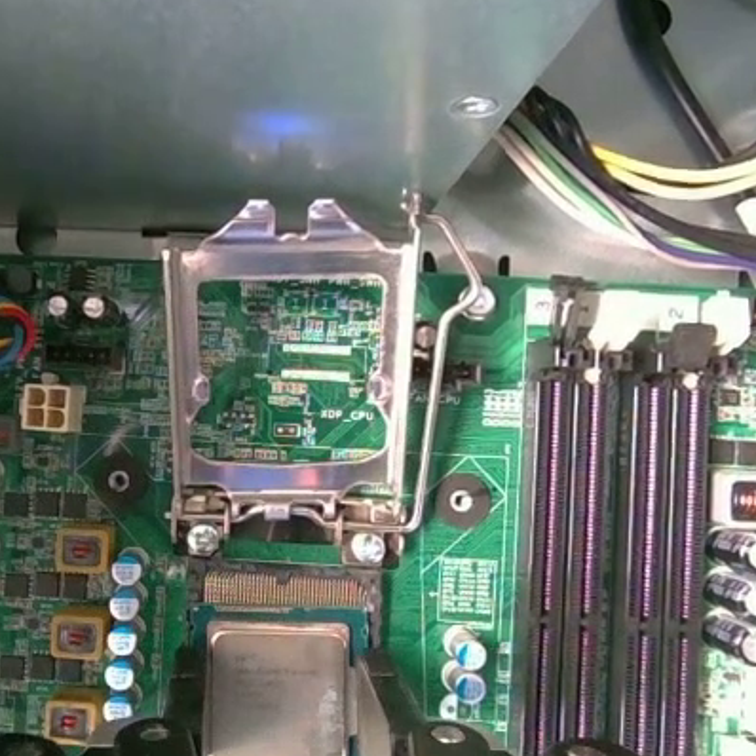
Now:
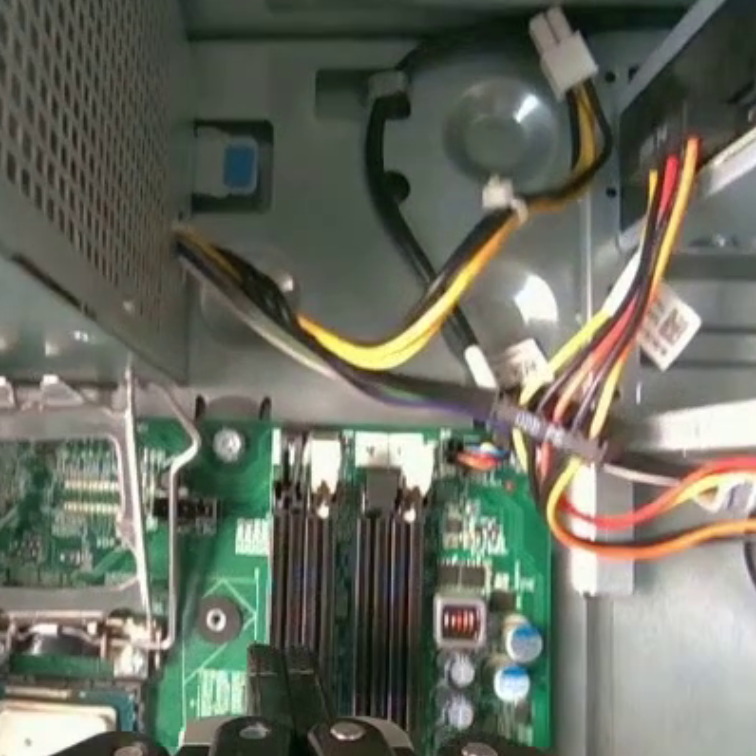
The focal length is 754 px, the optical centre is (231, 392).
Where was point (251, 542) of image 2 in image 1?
[501, 414]
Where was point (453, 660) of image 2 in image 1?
[750, 542]
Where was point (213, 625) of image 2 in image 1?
[457, 507]
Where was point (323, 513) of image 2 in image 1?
[594, 378]
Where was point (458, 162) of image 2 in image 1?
out of view
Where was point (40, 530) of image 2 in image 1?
[254, 400]
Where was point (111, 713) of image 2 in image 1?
[345, 605]
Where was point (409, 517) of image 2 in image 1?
[689, 384]
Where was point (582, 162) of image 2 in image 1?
out of view
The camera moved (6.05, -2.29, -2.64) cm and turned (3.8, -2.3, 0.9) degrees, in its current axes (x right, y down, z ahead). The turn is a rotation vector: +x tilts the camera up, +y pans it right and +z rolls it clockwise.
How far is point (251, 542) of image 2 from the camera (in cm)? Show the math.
Match in image 1: (501, 414)
Lens distortion: small
With the camera's turn undone = (501, 414) rotated by (-3.8, 2.3, -0.9) degrees = (538, 460)
Parallax in x = 538 − 251 = 287 px
Pixels from centre = 538 − 231 = 307 px
Depth = (focal length × move right − pixels from centre × move ahead) ÷ parallax = (754 × 6.05 − 307 × (-2.64)) ÷ 287 = (4561.7 − (-810.48)) ÷ 287 = 5372.18 ÷ 287 = 18.7 cm
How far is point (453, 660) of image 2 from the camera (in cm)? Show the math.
Match in image 1: (750, 542)
Lens distortion: small
With the camera's turn undone = (750, 542) rotated by (-3.8, 2.3, -0.9) degrees = (807, 591)
Parallax in x = 807 − 453 = 354 px
Pixels from centre = 807 − 231 = 576 px
Depth = (focal length × move right − pixels from centre × move ahead) ÷ parallax = (754 × 6.05 − 576 × (-2.64)) ÷ 354 = (4561.7 − (-1520.64)) ÷ 354 = 6082.34 ÷ 354 = 17.2 cm
